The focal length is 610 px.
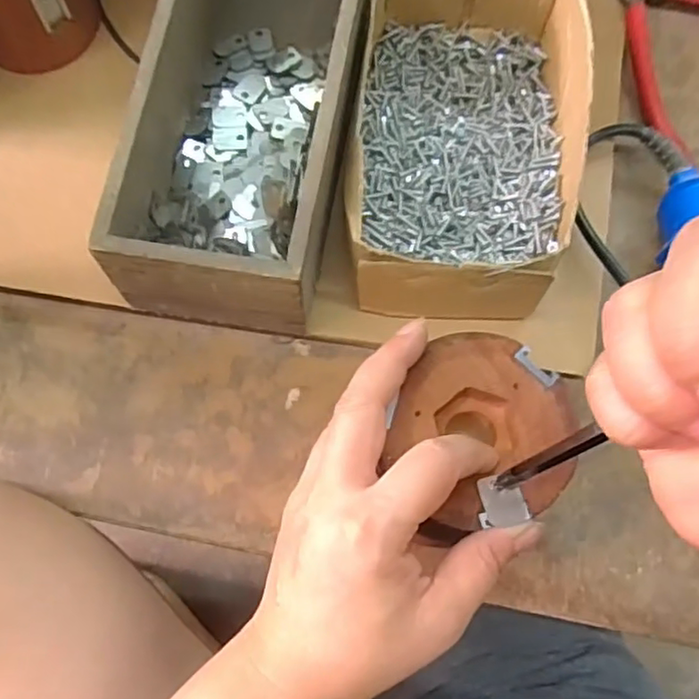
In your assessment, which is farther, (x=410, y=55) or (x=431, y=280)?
(x=410, y=55)

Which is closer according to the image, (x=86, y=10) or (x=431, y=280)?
(x=431, y=280)

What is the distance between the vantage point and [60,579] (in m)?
0.264

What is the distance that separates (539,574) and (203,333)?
0.229 metres

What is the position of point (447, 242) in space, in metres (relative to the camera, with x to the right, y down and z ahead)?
(0.049, -0.050, 0.332)

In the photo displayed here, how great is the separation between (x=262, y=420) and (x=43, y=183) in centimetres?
19.5

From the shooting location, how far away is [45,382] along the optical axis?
13.37 inches

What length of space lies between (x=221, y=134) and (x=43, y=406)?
0.609 feet

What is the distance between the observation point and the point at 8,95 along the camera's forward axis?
0.399m

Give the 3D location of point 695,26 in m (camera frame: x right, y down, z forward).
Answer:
(0.214, -0.193, 0.438)

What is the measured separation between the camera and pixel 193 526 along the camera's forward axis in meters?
0.313

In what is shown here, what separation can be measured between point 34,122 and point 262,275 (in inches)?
8.31

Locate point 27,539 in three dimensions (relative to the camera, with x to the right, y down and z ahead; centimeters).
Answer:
(-15.1, 9.0, 26.4)

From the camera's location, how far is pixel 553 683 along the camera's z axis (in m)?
0.350

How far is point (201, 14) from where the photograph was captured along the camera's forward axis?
0.386 m

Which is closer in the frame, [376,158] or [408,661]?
[408,661]

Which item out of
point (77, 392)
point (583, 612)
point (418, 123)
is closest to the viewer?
point (583, 612)

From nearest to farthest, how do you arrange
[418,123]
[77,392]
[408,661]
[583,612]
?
[408,661]
[583,612]
[77,392]
[418,123]

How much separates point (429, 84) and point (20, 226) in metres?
0.252

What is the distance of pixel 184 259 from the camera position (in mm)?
288

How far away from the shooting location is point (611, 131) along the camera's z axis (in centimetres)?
38.9

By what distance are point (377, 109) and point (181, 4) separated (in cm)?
11.5

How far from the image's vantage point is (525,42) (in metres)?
0.403
